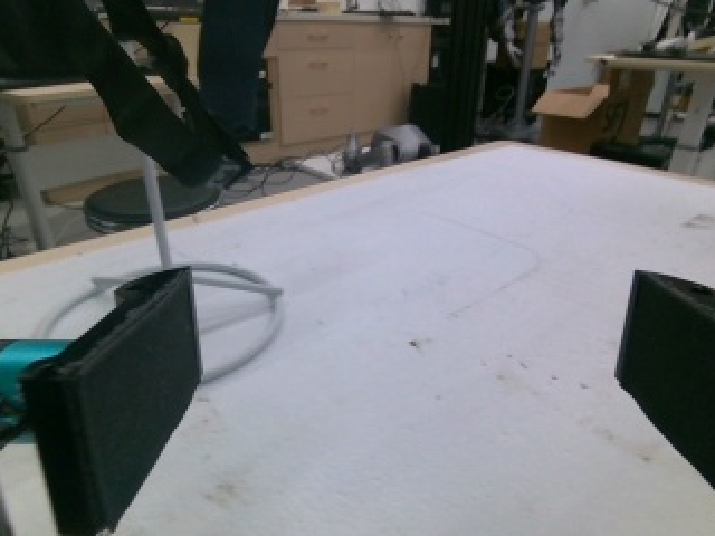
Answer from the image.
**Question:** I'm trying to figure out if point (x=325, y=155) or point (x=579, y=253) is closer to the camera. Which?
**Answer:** Point (x=579, y=253)

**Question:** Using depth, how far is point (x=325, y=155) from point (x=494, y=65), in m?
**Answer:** 1.566 m

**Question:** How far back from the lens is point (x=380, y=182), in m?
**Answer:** 0.543 m

